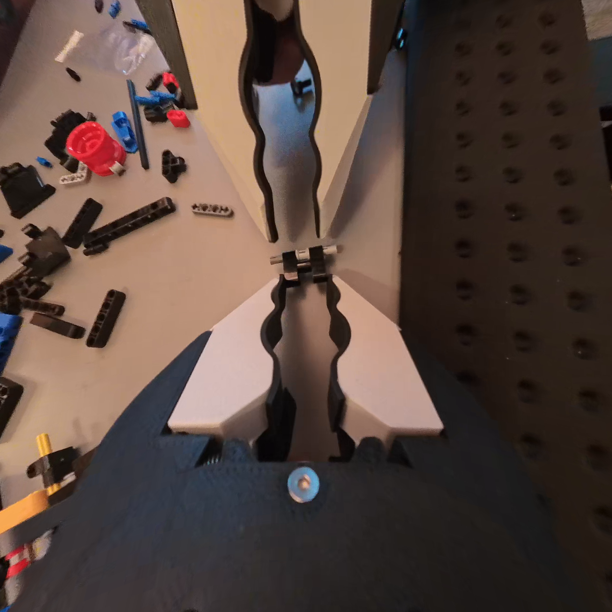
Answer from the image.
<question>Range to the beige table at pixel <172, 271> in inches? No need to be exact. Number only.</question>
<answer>7</answer>
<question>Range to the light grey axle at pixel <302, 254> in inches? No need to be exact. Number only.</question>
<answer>6</answer>
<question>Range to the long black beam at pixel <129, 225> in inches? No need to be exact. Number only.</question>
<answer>7</answer>
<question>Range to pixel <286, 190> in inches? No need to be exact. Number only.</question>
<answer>7</answer>
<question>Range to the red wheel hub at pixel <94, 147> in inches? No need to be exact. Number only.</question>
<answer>8</answer>
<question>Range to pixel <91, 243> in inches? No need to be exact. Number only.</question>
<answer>7</answer>
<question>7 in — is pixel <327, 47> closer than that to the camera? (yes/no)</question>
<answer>Yes.</answer>
